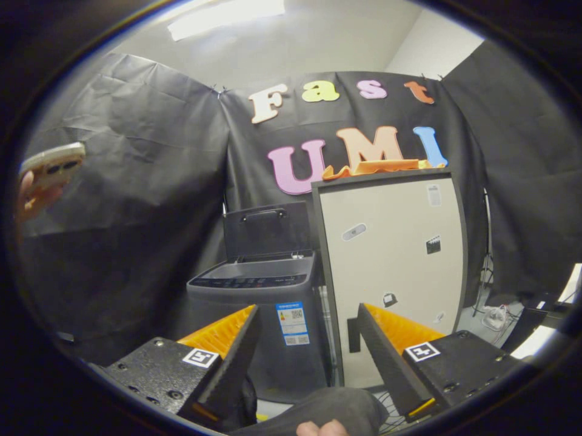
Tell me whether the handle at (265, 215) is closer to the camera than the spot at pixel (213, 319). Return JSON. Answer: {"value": false}
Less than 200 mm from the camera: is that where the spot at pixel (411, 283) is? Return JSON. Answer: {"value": false}
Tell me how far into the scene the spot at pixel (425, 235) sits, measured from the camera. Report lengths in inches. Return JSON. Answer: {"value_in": 14.5}
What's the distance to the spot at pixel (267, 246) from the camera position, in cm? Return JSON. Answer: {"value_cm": 72.3}
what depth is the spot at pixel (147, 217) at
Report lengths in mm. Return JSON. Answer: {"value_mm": 543}
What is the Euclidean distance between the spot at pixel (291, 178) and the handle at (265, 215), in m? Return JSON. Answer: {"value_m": 0.337}
